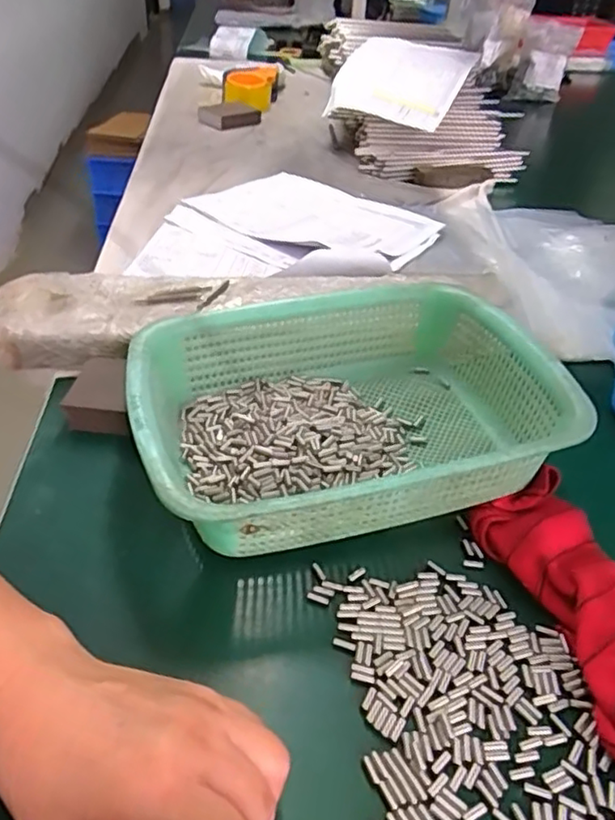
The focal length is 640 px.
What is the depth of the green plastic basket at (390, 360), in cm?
47.3
